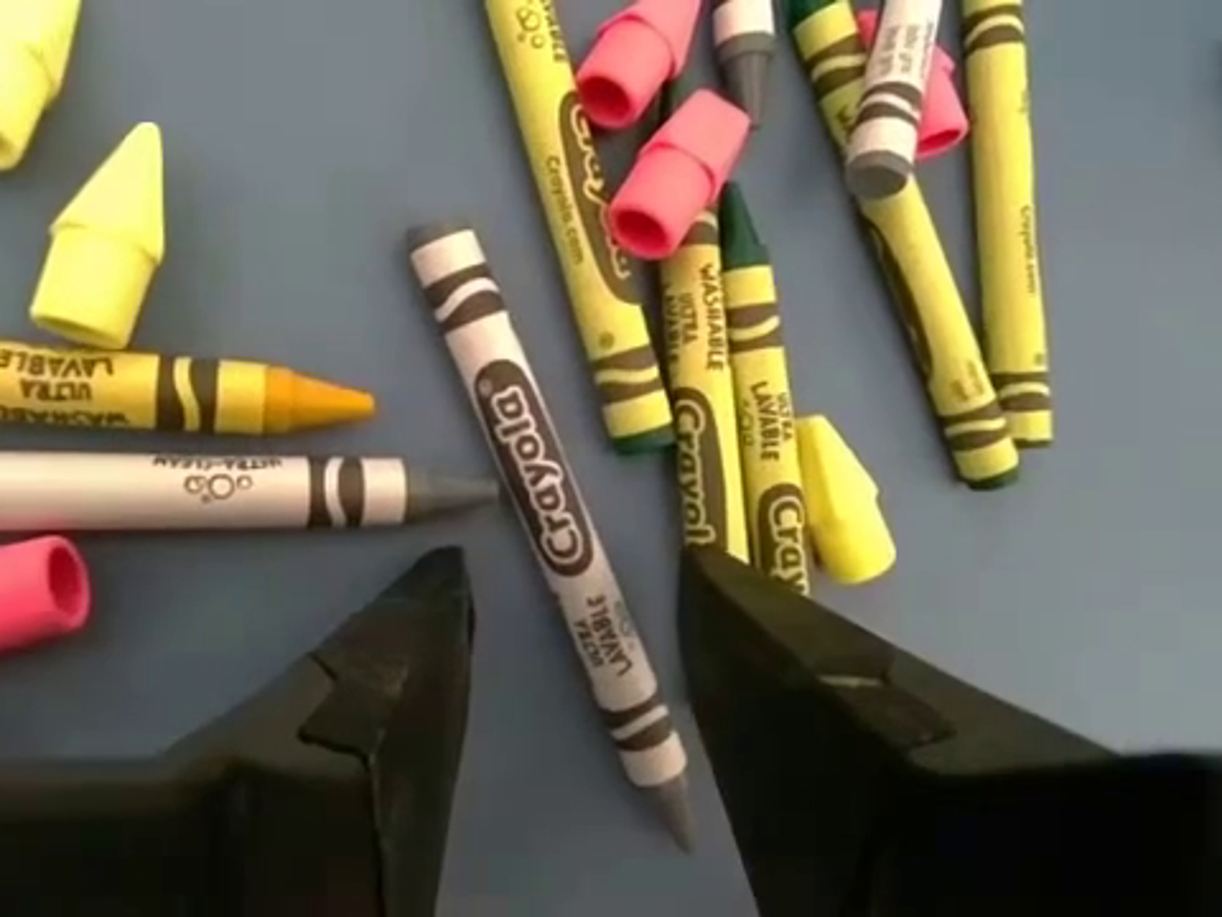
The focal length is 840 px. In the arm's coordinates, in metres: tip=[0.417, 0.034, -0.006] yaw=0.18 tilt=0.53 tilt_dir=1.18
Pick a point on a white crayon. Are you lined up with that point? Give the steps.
White crayon: pixel (553, 510)
Where the gripper would land: (570, 601)
Gap right in the picture ≈ -0.003 m
Gap up in the picture ≈ 0.012 m
Picture right, in the arm's axes = (cos(yaw), sin(yaw)) = (cos(0.18), sin(0.18)) = (0.984, 0.179)
Picture up, in the arm's axes = (-sin(yaw), cos(yaw)) = (-0.179, 0.984)
Move = gap right × picture right + gap up × picture up = -0.003 × (0.984, 0.179) + 0.012 × (-0.179, 0.984) = (-0.005, 0.011) m
New position = tip + move = (0.417, 0.034) + (-0.005, 0.011) = (0.412, 0.045) m
Distance to move = √((-0.005)² + 0.011²) = 0.012 m
Lined up (within 0.02 m)? 0.012 < 0.02, so yes
